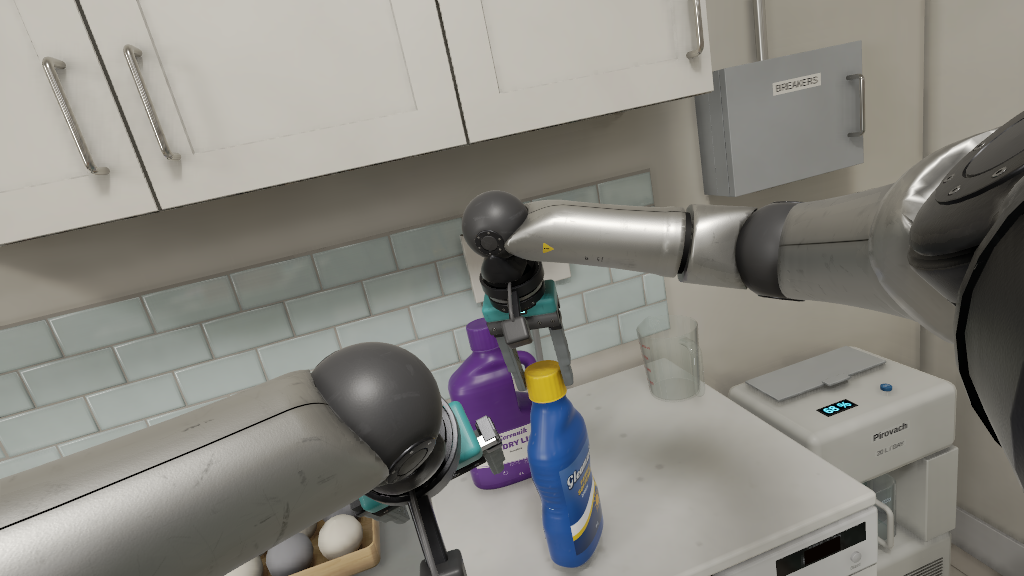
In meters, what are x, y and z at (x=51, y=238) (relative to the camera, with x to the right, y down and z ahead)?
(-0.791, -0.085, 0.896)

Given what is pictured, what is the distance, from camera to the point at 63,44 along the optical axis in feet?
1.930

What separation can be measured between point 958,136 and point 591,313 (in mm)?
998

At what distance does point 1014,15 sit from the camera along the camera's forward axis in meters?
1.100

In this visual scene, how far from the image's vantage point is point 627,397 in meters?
1.103

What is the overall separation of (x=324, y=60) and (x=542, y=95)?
293mm

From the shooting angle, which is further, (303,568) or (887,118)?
(887,118)

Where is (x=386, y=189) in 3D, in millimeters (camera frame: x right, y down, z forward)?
(-246, -193, 1024)

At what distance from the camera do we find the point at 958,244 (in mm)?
172

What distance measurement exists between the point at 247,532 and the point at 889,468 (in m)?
1.307

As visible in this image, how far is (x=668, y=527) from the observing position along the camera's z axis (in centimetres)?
74.4

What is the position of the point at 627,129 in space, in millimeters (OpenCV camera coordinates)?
(250, -343, 1128)

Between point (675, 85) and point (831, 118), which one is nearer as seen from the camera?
point (675, 85)

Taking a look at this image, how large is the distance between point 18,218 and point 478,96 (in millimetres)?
574

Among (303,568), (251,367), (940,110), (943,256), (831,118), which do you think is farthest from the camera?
(940,110)

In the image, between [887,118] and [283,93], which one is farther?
[887,118]

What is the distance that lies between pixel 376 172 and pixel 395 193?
0.174ft

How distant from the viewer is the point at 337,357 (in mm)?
244

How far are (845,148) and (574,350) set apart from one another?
0.750 metres

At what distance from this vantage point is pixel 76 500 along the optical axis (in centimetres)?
15.4

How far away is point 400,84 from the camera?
0.693m

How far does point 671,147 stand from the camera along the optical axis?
1165mm

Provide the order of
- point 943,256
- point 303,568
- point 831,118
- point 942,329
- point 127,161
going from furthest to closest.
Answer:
point 831,118, point 303,568, point 127,161, point 942,329, point 943,256
